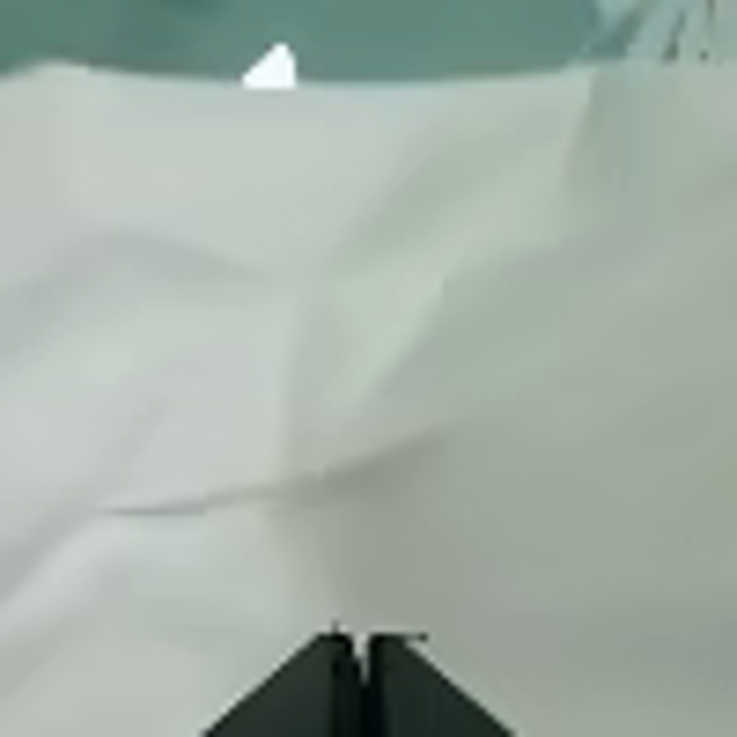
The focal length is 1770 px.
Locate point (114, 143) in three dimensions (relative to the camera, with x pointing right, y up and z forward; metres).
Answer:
(-0.043, 0.038, 0.299)

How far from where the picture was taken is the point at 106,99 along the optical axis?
11.64 inches

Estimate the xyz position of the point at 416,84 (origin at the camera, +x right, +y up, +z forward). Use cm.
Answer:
(1.0, 5.7, 35.7)

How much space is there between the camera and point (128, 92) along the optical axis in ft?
0.982

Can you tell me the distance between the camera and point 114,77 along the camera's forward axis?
29.6cm

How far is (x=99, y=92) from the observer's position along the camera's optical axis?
11.58 inches

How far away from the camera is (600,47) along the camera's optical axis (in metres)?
0.408

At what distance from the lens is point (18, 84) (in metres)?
0.281

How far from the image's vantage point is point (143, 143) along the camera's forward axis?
304mm

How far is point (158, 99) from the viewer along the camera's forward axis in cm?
30.5

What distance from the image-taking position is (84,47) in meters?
0.289
